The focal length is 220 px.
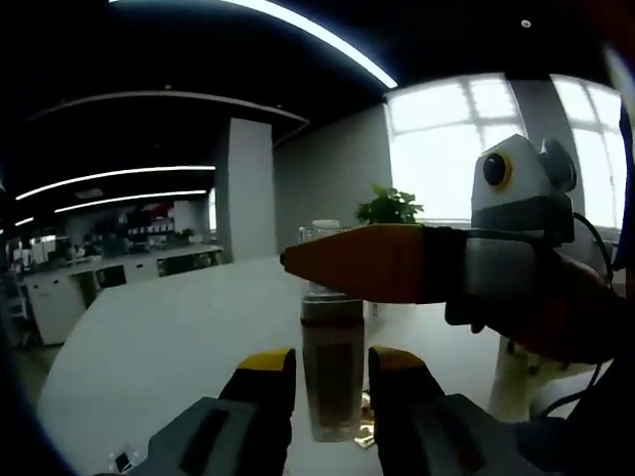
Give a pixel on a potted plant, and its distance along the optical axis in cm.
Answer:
(388, 207), 101.9 cm

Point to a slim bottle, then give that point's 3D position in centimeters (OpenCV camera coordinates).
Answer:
(332, 376), at (0.6, 6.0, 8.1)

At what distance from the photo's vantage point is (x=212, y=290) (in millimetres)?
615

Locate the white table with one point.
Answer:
[144,350]

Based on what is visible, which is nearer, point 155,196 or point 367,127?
point 367,127

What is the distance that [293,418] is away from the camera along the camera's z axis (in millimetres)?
157

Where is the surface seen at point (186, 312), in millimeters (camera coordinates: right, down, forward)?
(-315, 172, 429)

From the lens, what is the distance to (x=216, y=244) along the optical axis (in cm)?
304.4

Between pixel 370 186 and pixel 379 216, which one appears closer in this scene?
pixel 379 216

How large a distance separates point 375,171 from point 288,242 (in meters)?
1.898

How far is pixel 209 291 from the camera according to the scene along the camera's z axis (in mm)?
609

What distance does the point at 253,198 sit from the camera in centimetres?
288.4

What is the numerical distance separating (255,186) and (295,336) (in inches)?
111.50

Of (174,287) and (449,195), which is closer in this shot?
(174,287)

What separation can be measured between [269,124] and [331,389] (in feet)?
11.715

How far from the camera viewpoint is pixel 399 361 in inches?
3.14

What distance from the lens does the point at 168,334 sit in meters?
0.318

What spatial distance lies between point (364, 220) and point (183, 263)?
2.233m

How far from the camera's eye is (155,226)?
3735 millimetres

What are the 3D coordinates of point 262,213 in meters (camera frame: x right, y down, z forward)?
(-0.771, -0.349, 2.981)
